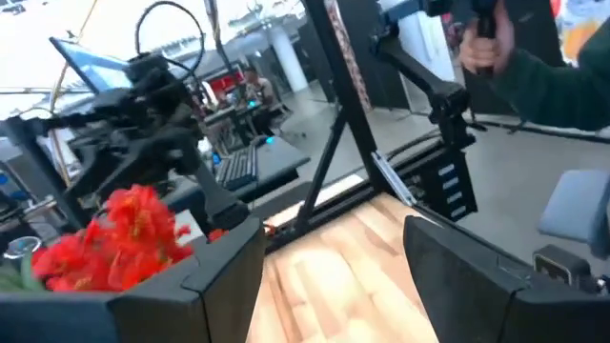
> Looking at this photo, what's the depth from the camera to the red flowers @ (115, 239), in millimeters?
244 mm
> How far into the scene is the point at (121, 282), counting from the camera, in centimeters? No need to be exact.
23 cm
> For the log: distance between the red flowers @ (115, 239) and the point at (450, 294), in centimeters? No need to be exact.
25 cm
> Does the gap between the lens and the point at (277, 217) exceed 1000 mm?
No
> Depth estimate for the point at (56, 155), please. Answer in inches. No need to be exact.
37 in
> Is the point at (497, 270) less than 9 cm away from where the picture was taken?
Yes
